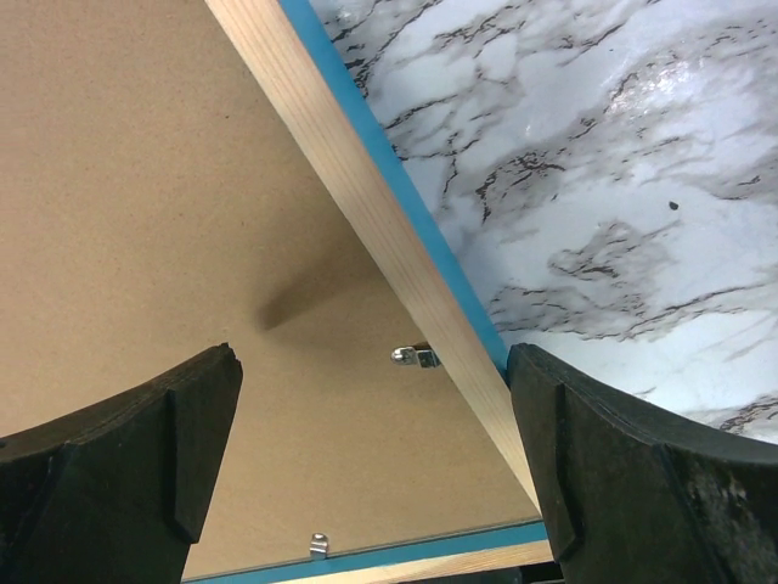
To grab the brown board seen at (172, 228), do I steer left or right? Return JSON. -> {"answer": "left"}
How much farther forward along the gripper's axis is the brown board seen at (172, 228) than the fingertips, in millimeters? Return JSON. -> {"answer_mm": 32}
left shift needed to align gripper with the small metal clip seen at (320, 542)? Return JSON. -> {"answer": true}
